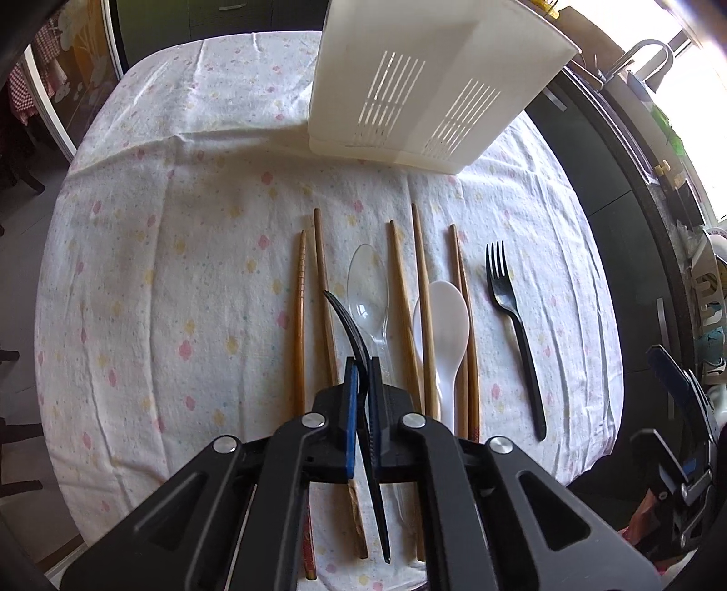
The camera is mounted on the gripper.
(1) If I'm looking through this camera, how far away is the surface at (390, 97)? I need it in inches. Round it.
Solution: The z-distance from the camera to the surface at (390, 97) is 5 in.
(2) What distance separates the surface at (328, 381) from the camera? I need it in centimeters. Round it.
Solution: From the lens, the surface at (328, 381) is about 15 cm away.
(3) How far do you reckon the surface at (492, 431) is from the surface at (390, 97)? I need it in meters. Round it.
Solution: Going straight from the surface at (492, 431) to the surface at (390, 97) covers 0.23 m.
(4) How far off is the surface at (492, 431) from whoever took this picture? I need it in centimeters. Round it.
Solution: The depth of the surface at (492, 431) is 17 cm.
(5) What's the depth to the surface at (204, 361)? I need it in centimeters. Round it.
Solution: The distance from the camera to the surface at (204, 361) is 13 cm.
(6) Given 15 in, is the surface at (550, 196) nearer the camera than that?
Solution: yep
